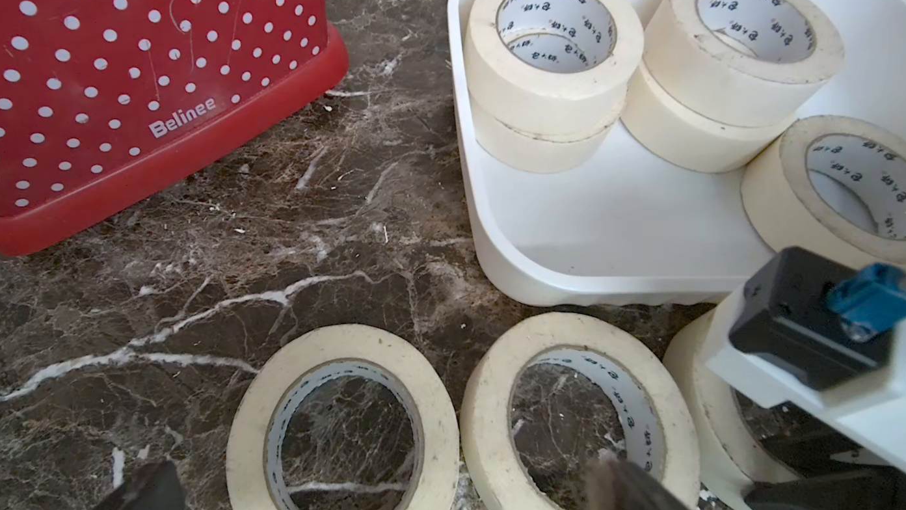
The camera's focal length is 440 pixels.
Distance from the fingertips to the freed roll at (248, 455): 14.7 cm.
Measured from the fingertips, the shallow glossy white storage box at (612, 211) is 28.9 cm away.
